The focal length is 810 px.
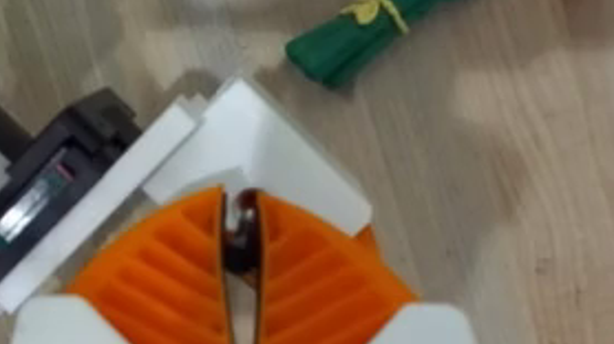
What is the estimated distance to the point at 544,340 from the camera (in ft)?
1.291

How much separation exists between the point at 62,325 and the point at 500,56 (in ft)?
0.928

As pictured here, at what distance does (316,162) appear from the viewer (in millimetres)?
214

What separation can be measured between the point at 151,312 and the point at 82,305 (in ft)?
0.039

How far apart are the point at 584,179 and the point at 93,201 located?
0.251 metres

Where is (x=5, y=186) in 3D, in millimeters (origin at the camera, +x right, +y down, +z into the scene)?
(-77, 4, 199)

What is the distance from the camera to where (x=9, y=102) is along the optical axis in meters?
0.385

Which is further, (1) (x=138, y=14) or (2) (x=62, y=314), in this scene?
(1) (x=138, y=14)

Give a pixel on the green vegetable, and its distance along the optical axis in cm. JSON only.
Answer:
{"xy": [394, 3], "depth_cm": 34.8}

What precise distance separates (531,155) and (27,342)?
0.294 metres

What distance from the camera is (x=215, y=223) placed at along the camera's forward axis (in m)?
0.163

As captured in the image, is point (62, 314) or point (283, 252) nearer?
point (62, 314)

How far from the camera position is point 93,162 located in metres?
0.201

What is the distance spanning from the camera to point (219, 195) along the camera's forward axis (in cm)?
16.9

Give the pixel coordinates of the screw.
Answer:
(239, 230)

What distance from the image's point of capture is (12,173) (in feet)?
0.654

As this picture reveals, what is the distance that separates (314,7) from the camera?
1.211 ft

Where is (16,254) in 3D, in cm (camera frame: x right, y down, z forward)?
(-7.5, 2.1, 20.1)

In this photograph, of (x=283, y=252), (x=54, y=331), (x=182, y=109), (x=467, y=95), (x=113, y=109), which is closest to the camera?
(x=54, y=331)
